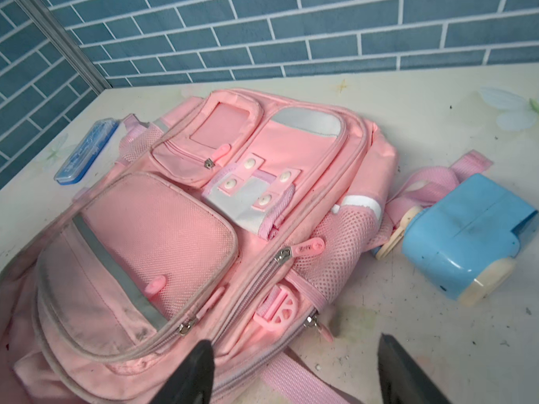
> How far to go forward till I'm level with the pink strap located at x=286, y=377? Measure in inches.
3.0 in.
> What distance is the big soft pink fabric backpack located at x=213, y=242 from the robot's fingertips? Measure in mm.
163 mm.
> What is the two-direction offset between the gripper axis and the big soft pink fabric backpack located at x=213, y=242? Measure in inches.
2.7 in left, 2.1 in down.
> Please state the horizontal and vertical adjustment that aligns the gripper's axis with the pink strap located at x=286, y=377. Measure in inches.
0.1 in left, 5.5 in down.
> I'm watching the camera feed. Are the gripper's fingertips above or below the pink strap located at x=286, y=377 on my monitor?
Above.
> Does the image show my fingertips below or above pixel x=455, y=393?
Above.
